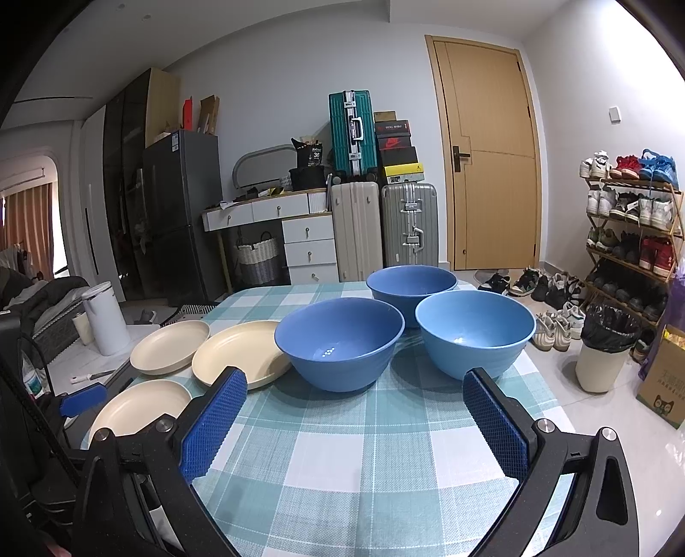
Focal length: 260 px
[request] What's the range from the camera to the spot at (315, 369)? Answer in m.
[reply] 0.27 m
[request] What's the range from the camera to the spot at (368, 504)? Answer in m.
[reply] 0.18 m
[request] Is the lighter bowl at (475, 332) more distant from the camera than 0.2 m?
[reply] Yes
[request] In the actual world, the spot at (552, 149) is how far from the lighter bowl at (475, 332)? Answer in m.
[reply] 2.30 m
